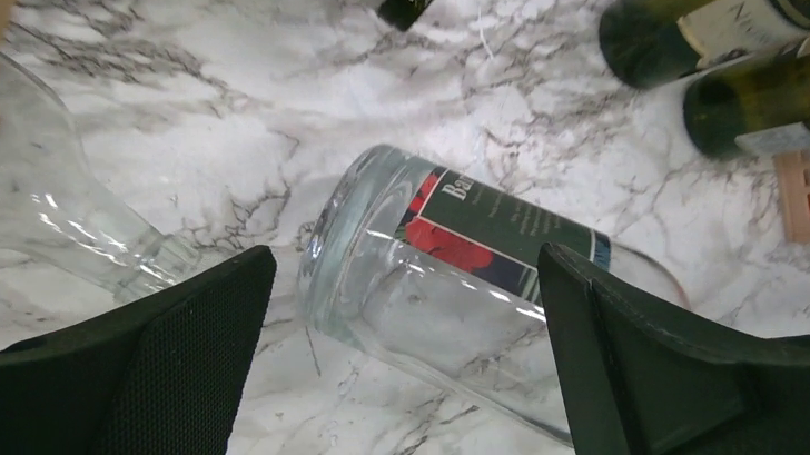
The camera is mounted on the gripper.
To slide the green wine bottle at column 806, row 96 toward the centre of the photo, which side of it should you push on, right or left?
right

Tapping the green wine bottle at column 806, row 96 on its left edge sends it which way, away from the centre or toward the centre of the image?
away from the centre

